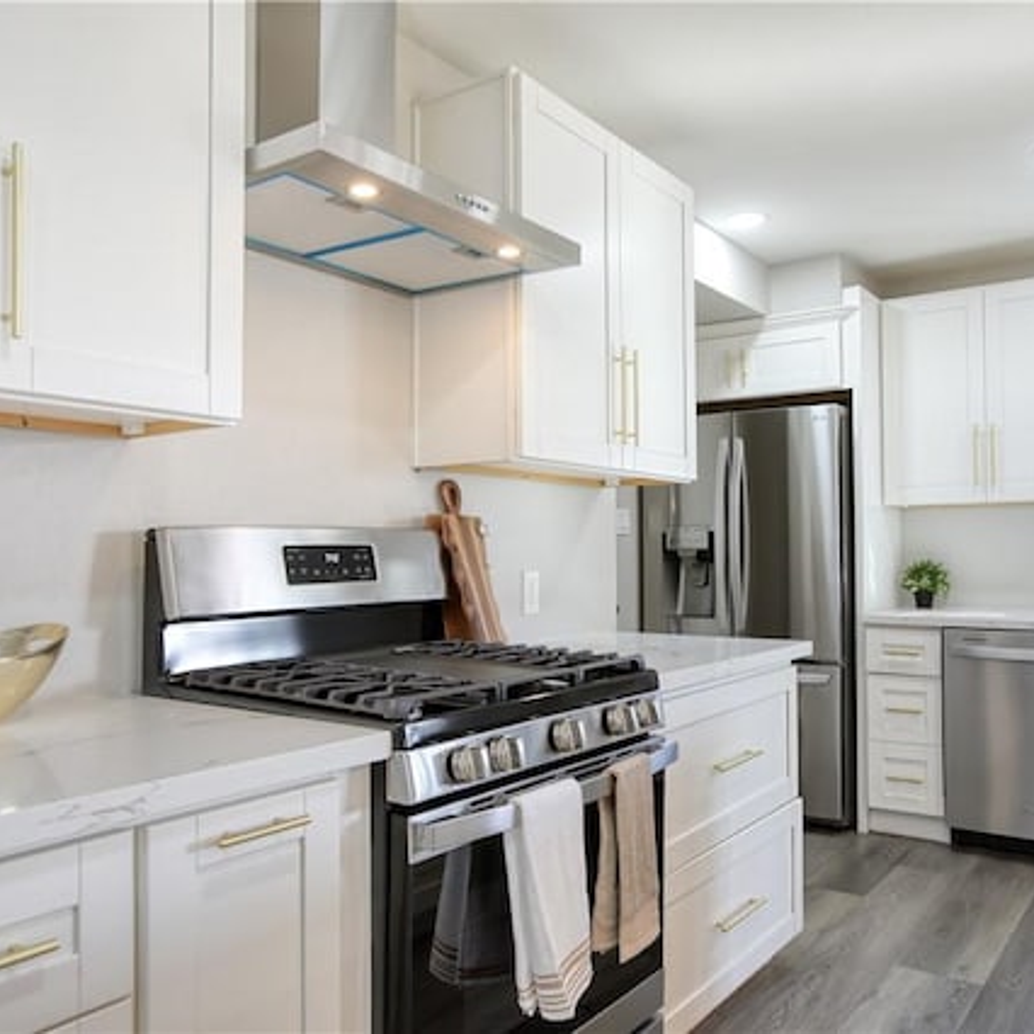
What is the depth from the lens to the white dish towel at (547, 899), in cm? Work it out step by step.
Edges: (540, 784), (558, 1021)
True size across the line of sight ≈ 39.0 cm
Size in pixels = √((558 − 540)² + (1021 − 784)²) = 238 px
Focal length ≈ 970 px
Depth = focal length × true size ÷ size in pixels = 970 × 39.0 ÷ 238 = 158.9 cm
